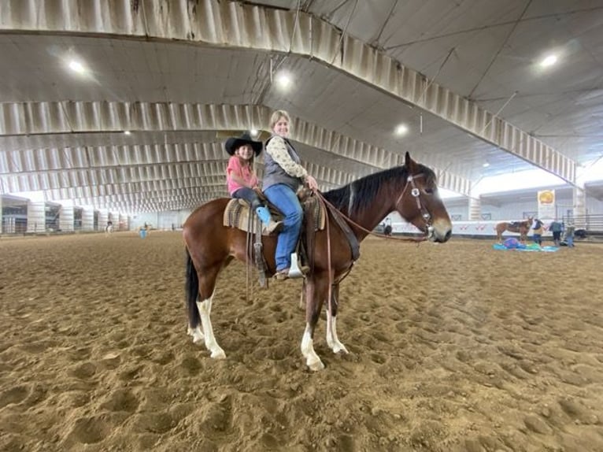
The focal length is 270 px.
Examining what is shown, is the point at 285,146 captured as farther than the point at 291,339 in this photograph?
No

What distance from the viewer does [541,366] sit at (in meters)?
2.38

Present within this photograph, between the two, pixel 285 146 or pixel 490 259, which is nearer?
pixel 285 146

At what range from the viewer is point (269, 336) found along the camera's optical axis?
3.07 meters

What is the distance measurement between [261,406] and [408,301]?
10.5 feet

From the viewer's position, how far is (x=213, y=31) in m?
5.95

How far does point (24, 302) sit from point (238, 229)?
4247mm

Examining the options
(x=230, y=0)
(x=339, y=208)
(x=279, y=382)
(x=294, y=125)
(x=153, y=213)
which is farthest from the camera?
(x=153, y=213)

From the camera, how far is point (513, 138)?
13031mm

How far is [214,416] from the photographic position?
1733 mm

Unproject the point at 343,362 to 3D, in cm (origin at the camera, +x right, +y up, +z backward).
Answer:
(39, -127, -249)

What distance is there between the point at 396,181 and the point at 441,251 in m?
10.6

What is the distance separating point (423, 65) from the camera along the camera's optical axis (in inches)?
341

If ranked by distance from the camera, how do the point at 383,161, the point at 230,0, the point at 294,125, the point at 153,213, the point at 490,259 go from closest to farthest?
the point at 230,0
the point at 490,259
the point at 294,125
the point at 383,161
the point at 153,213

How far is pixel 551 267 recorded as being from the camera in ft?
24.2

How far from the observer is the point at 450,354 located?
2.62m

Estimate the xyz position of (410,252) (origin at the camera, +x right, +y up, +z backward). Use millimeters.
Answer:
(4715, -1141, -11625)

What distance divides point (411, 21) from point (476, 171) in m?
19.6

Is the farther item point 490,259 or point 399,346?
point 490,259

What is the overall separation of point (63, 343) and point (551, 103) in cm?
1625

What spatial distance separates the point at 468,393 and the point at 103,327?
154 inches

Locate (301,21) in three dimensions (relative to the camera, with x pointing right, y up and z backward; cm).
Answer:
(-1, 504, -662)

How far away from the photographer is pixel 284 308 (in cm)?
411
